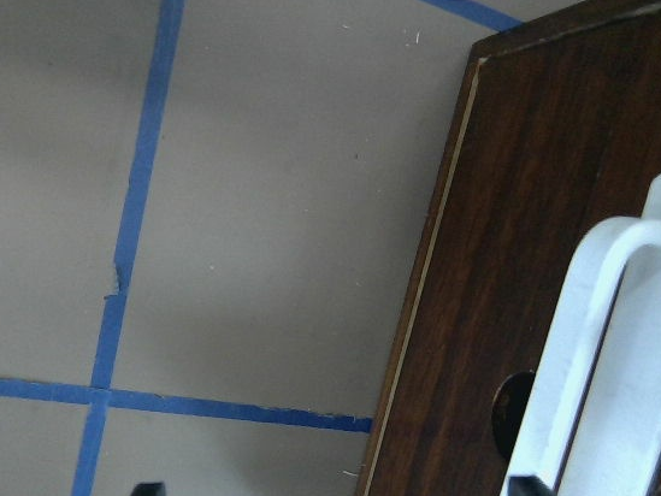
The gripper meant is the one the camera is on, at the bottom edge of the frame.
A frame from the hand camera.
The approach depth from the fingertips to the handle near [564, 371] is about 0.006 m.
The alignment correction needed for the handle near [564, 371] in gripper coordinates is 0.068 m to the right and 0.034 m up.
